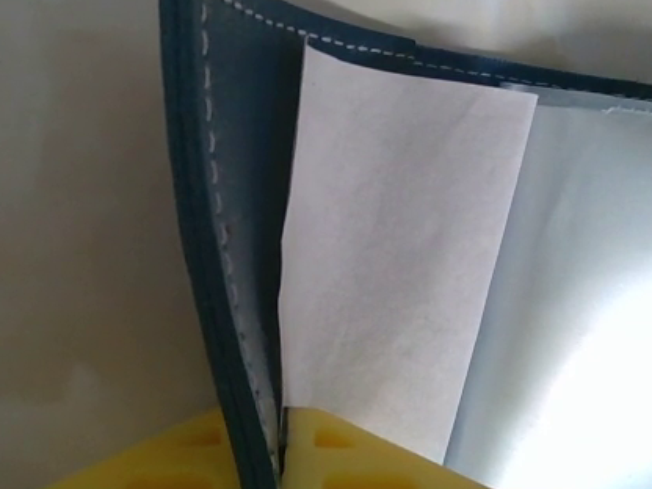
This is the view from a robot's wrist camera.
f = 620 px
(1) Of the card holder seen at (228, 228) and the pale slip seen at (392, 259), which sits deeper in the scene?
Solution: My answer is the pale slip.
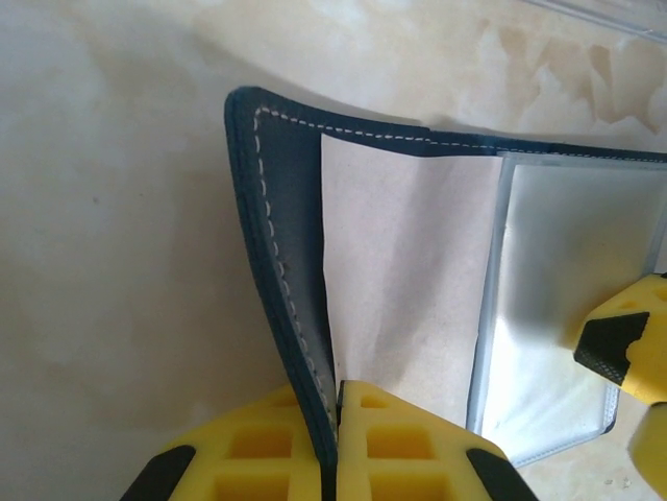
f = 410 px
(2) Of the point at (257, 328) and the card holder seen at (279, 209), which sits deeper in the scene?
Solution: My answer is the point at (257, 328).
